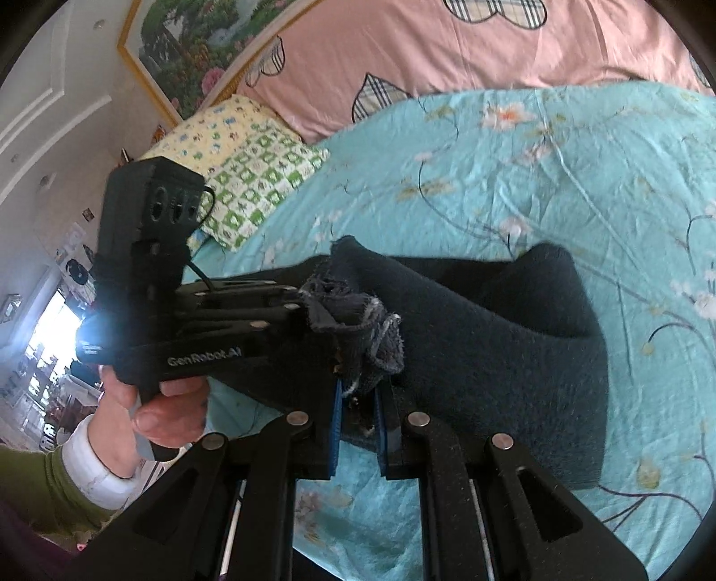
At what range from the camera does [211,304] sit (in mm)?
162

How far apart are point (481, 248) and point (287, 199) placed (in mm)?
484

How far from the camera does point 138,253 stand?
9.7cm

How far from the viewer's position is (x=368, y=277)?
0.14 metres

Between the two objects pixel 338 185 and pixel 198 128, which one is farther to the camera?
pixel 198 128

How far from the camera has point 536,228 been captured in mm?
189

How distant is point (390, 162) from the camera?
16.82 inches

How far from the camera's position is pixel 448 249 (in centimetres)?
23.7

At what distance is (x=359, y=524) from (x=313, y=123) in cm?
81.2

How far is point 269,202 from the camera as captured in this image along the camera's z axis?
1.962ft

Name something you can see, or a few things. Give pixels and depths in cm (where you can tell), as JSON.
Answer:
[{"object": "pants", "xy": [492, 357]}, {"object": "checked pillow", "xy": [251, 178], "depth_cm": 57.5}, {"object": "pink quilt", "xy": [425, 62]}, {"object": "turquoise floral bedspread", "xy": [559, 178], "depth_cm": 20.2}]

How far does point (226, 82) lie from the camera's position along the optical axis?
0.82 m

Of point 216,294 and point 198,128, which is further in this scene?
point 198,128

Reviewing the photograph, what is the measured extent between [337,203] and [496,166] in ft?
0.83

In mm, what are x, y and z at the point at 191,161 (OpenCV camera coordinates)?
(-440, -358, 576)

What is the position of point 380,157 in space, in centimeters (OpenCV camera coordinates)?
(4.3, -25.4, 46.1)

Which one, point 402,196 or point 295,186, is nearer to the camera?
point 402,196

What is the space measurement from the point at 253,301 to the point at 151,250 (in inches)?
3.00
